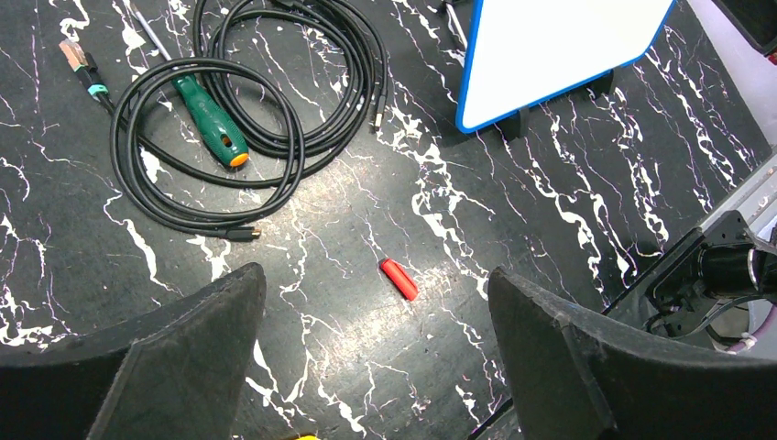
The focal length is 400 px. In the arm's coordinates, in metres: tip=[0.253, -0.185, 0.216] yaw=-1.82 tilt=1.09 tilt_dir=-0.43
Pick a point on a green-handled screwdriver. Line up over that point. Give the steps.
Green-handled screwdriver: at (222, 137)
Where the gripper would land: (301, 286)
Gap right in the image ≈ -0.071 m
Gap up in the image ≈ 0.114 m
Image right, in the arm's axes = (cos(yaw), sin(yaw)) = (cos(-1.82), sin(-1.82)) = (-0.247, -0.969)
Image up, in the arm's axes = (-sin(yaw), cos(yaw)) = (0.969, -0.247)
Move = gap right · image right + gap up · image up = -0.071 · (-0.247, -0.969) + 0.114 · (0.969, -0.247) = (0.128, 0.041) m
Target = tip + move = (0.253, -0.185) + (0.128, 0.041) = (0.381, -0.144) m
Distance to move = √(0.128² + 0.041²) = 0.134 m
Lined up to begin with (within 0.02 m)? 0.134 ≥ 0.02, so no
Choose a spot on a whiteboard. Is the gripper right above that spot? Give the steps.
Whiteboard: at (546, 43)
Where the gripper would land: (301, 286)
Gap right in the image ≈ 0.198 m
Gap up in the image ≈ 0.218 m
Image right, in the arm's axes = (cos(yaw), sin(yaw)) = (cos(-1.82), sin(-1.82)) = (-0.247, -0.969)
Image up, in the arm's axes = (-sin(yaw), cos(yaw)) = (0.969, -0.247)
Move = gap right · image right + gap up · image up = 0.198 · (-0.247, -0.969) + 0.218 · (0.969, -0.247) = (0.162, -0.246) m
Target = tip + move = (0.253, -0.185) + (0.162, -0.246) = (0.415, -0.431) m
Distance to move = √(0.162² + (-0.246)²) = 0.295 m
Lined up (within 0.02 m)? 0.295 ≥ 0.02, so no
